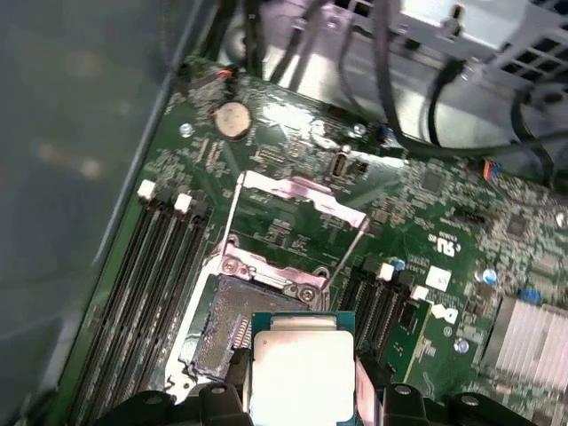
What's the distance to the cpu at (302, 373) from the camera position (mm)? 147 millimetres.
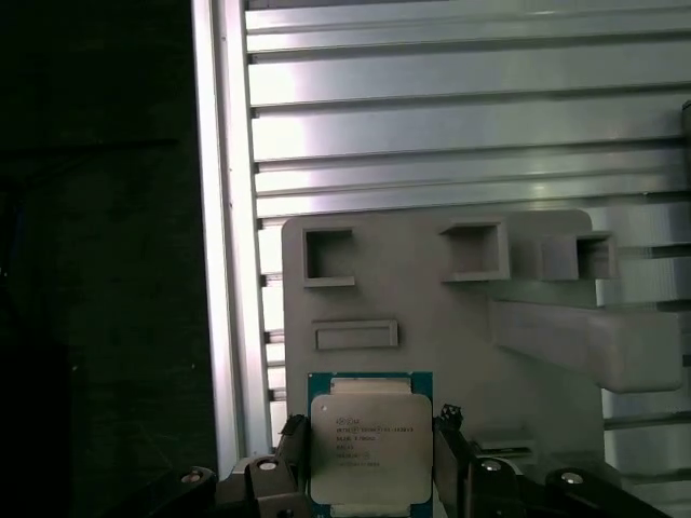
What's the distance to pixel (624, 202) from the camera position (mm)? 308 millimetres.
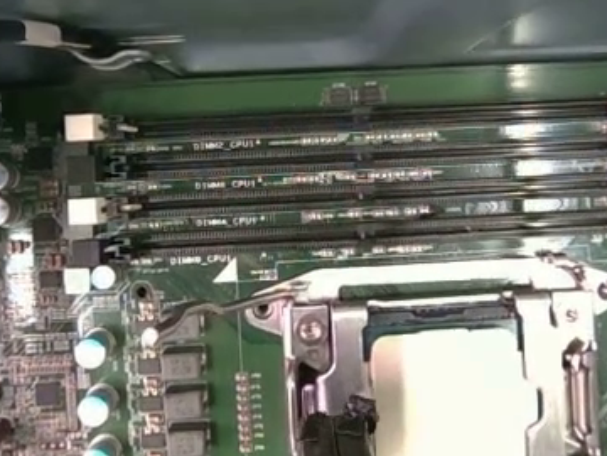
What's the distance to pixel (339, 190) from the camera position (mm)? 182 millimetres.
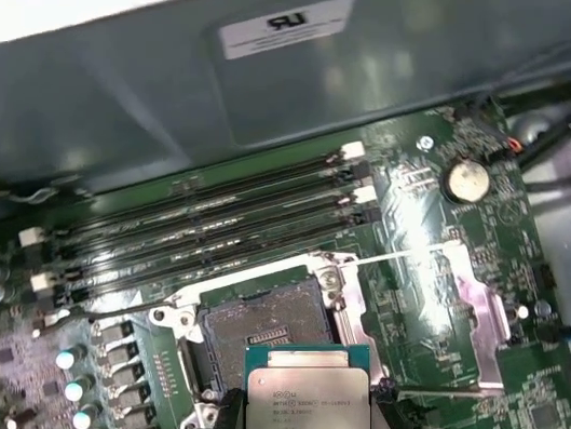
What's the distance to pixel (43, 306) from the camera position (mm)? 183 millimetres.
